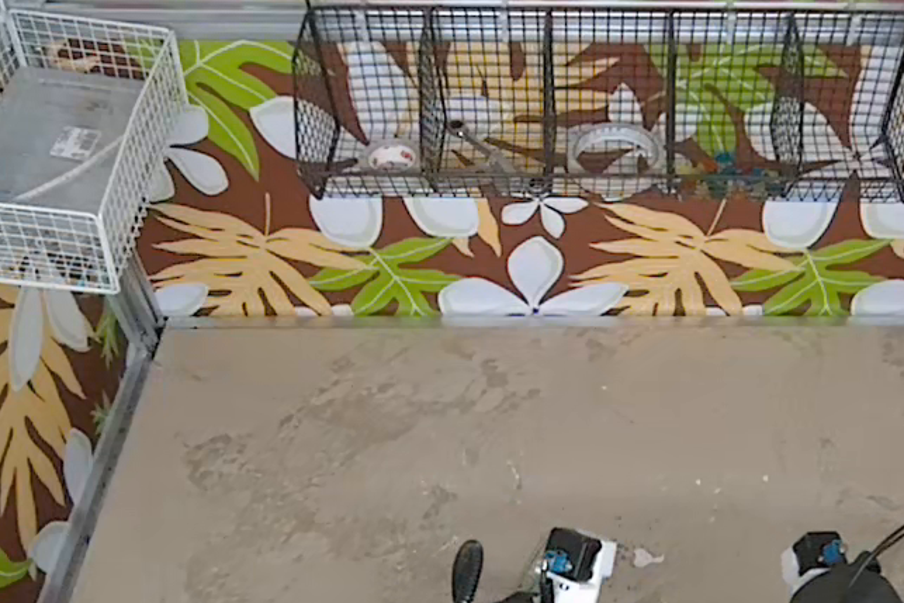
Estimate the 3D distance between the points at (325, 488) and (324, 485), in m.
0.003
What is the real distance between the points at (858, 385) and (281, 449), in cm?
64.3
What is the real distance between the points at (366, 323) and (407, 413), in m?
0.178
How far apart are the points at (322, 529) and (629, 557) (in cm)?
31.4
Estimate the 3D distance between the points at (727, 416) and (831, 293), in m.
0.225
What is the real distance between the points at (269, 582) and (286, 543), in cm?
4.4
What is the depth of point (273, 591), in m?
1.004
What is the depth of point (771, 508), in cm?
107.0
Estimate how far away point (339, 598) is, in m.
1.000
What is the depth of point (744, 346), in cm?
121.1
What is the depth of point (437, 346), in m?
1.211
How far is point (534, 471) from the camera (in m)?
1.092
